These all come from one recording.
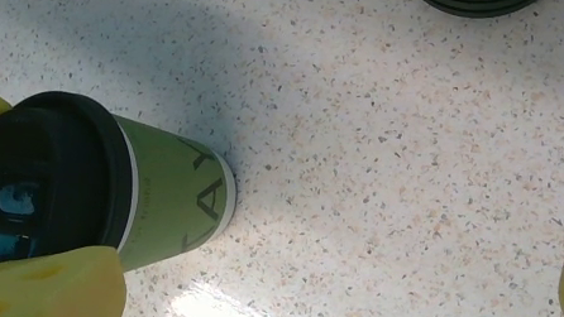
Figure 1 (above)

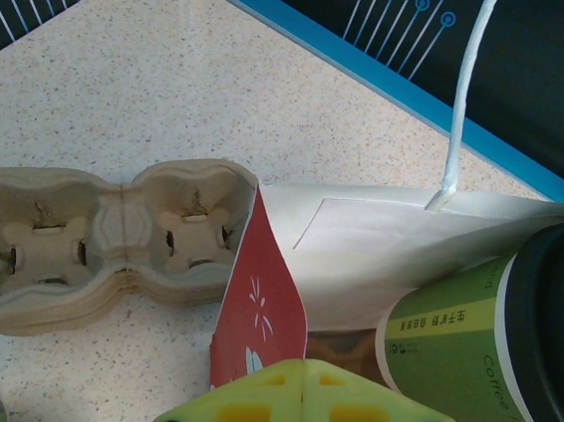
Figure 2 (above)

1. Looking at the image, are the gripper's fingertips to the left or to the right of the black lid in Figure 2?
Left
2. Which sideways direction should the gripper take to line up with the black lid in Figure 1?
Left
